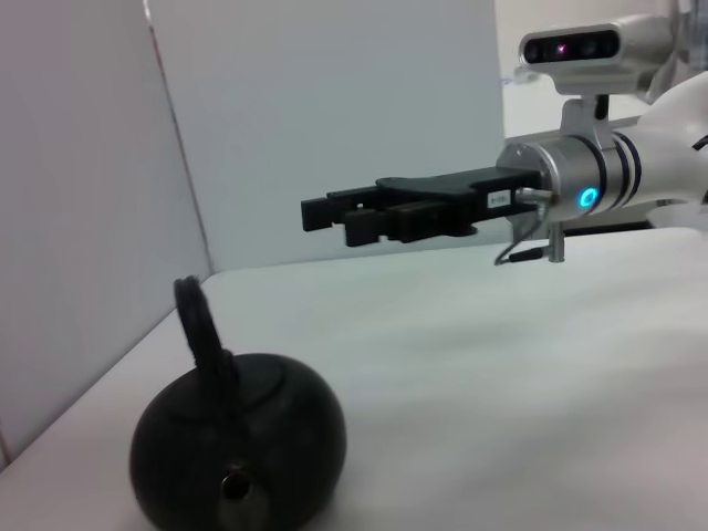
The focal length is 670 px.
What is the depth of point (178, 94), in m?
0.839
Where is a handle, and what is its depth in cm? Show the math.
Location: (215, 367)
Endpoints: (186, 278), (230, 412)
Size in the image = √((230 - 186)² + (412 - 278)²) = 141 px
Real size ≈ 8.1 cm
Depth = focal length × real size / size in the image = 670 × 8.1 / 141 = 38.5 cm
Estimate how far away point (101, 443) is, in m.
0.545
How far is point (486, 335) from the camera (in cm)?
59.8
